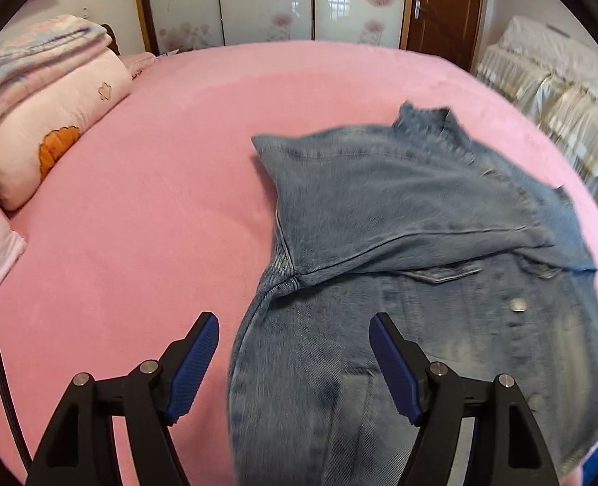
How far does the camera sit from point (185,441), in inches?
5.1 in

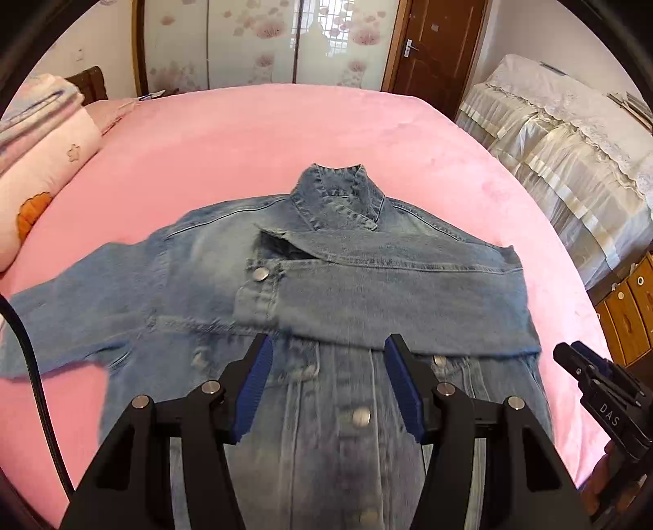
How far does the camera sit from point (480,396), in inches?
9.0 in

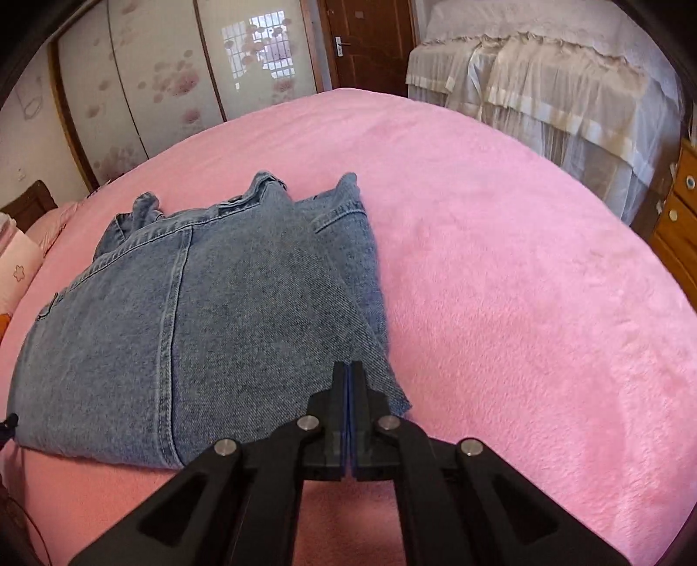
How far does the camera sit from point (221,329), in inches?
5.8 in

